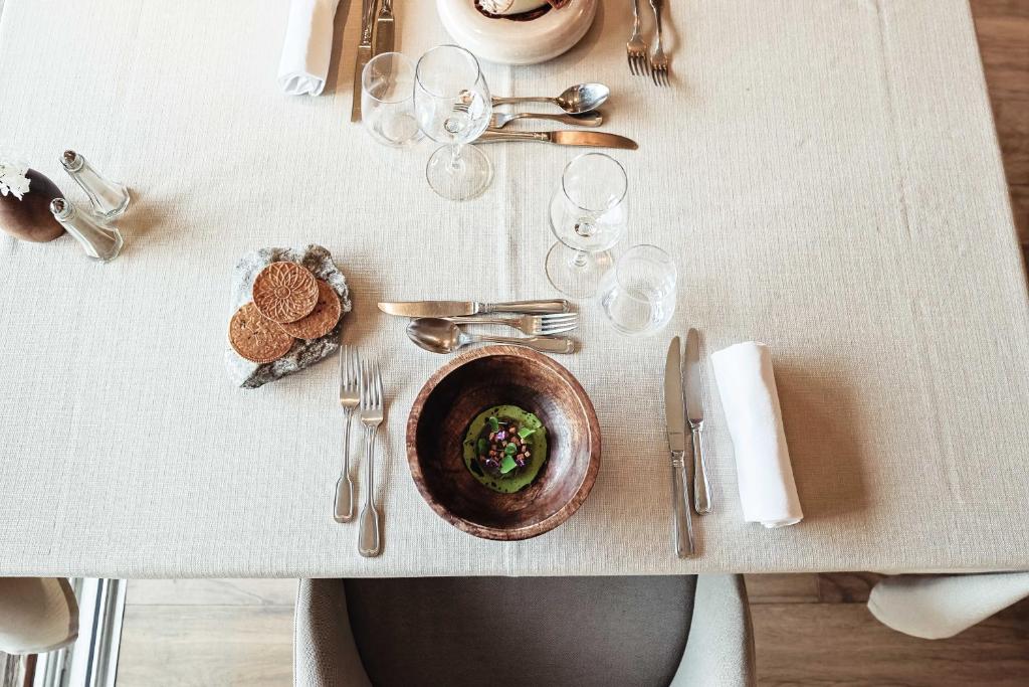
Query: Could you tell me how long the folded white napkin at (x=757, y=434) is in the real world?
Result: 18.7 centimetres.
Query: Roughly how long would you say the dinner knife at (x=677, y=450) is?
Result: 22.3 centimetres.
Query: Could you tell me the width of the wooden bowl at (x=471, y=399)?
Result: 19.0 centimetres.
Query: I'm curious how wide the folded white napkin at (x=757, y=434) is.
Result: 4.9 centimetres.
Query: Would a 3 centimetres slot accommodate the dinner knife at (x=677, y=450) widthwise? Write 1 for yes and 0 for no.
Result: 1
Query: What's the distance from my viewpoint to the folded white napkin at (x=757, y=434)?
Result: 86.8 centimetres.
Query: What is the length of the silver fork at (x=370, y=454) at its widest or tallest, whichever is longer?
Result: 19.8 centimetres.
